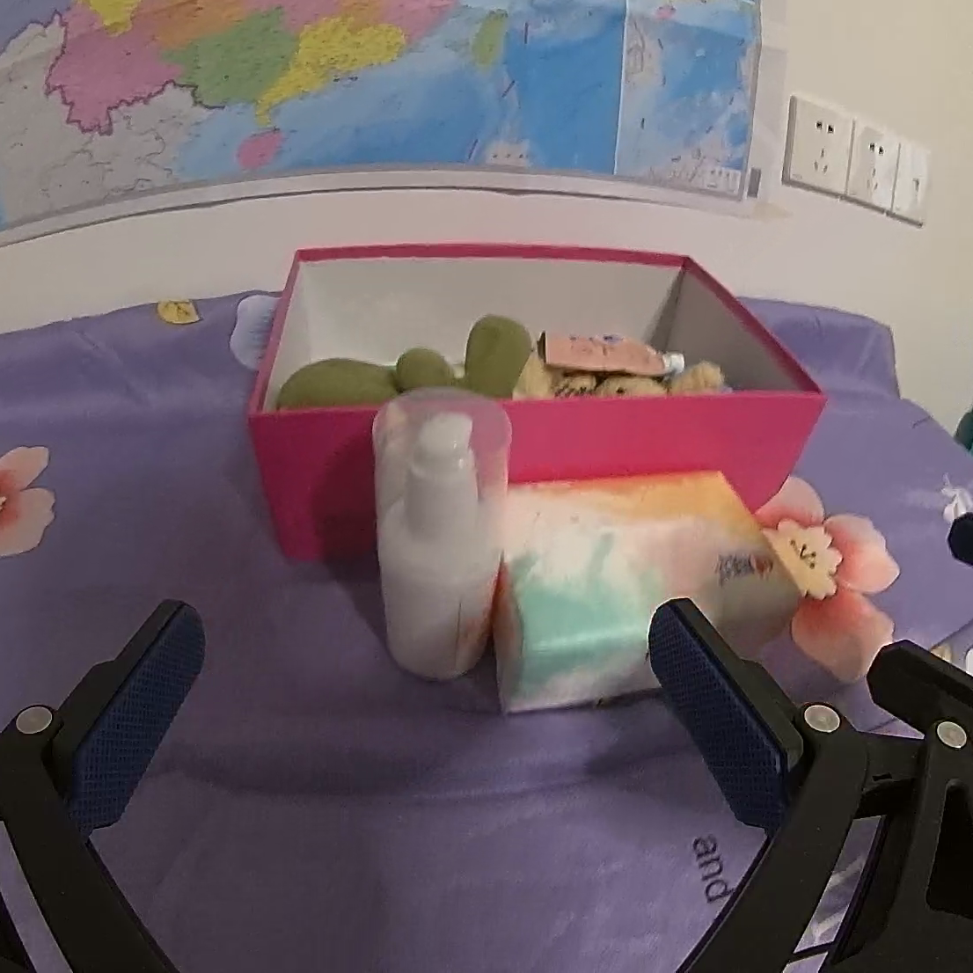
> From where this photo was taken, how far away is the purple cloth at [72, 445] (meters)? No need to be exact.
Looks like 0.35m.
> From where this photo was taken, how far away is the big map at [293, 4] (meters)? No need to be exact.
Looks like 0.28m.
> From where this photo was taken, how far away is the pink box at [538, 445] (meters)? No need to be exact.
Looks like 0.23m.
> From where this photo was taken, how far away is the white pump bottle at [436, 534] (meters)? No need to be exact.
Looks like 0.17m.
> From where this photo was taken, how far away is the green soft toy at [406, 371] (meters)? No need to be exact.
Looks like 0.24m.
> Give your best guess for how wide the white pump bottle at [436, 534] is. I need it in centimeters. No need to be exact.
Close to 4cm.
